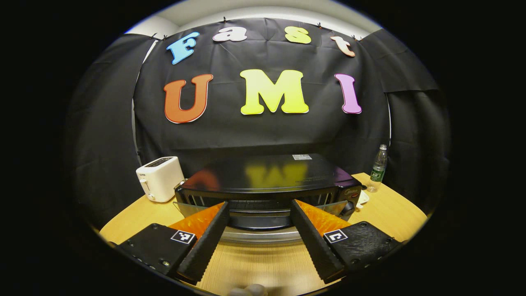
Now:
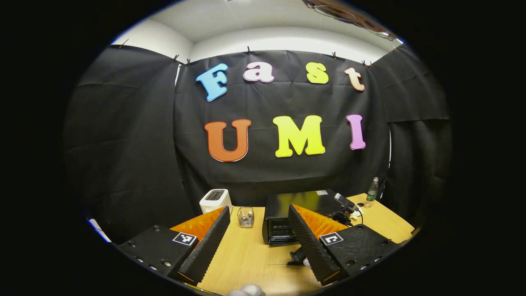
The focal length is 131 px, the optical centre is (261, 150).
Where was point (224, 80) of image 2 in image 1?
[193, 44]
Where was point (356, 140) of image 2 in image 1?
[349, 103]
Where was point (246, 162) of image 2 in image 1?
[205, 122]
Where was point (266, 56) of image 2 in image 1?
[242, 23]
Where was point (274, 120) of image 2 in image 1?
[242, 73]
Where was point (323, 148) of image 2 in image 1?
[306, 106]
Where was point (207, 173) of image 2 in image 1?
[161, 140]
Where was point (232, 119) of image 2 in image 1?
[193, 75]
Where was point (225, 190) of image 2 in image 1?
[173, 158]
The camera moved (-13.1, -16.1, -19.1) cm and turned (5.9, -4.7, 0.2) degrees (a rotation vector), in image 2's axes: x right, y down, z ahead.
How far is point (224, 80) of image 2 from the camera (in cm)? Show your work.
In image 1: (193, 44)
Lens distortion: too large to triangulate
Depth by eye ~ 75.6 cm
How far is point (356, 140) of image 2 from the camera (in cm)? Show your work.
In image 1: (349, 103)
Lens distortion: too large to triangulate
Depth by eye ~ 73.3 cm
